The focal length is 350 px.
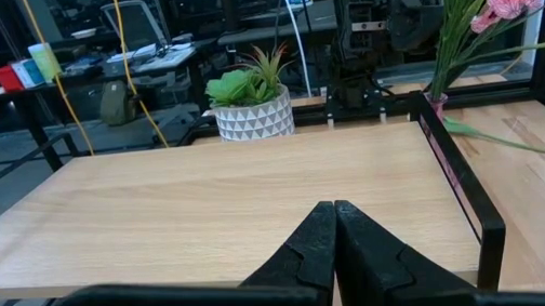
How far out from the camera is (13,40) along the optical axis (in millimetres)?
3388

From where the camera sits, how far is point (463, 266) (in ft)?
0.614

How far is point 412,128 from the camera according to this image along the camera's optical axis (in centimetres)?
34.0

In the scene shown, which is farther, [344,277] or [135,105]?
[135,105]

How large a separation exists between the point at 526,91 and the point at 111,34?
3277 millimetres

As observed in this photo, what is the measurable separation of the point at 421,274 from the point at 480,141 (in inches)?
24.08

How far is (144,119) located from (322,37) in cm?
265.7

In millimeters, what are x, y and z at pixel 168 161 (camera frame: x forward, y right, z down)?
(381, -111, 9)

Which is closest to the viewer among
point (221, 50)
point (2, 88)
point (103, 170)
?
point (103, 170)

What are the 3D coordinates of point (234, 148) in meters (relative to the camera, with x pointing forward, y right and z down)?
(0.379, -0.041, -0.004)

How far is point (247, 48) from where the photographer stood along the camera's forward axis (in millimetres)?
1052

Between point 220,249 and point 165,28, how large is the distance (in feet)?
9.921

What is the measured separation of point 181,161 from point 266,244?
6.90 inches

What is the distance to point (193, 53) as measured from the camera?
2.063 m

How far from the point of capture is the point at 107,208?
0.318 metres

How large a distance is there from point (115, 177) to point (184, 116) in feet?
9.456

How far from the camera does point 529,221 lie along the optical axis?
39.7 cm

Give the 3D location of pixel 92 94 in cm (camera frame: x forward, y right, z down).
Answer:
(351.6, -176.1, -57.1)

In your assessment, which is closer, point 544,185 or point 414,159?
point 414,159

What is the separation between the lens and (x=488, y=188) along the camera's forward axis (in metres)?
0.464

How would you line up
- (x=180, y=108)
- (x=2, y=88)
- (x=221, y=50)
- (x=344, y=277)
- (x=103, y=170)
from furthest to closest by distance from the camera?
(x=180, y=108), (x=2, y=88), (x=221, y=50), (x=103, y=170), (x=344, y=277)

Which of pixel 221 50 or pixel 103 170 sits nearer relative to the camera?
pixel 103 170

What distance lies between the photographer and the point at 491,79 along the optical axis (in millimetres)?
777
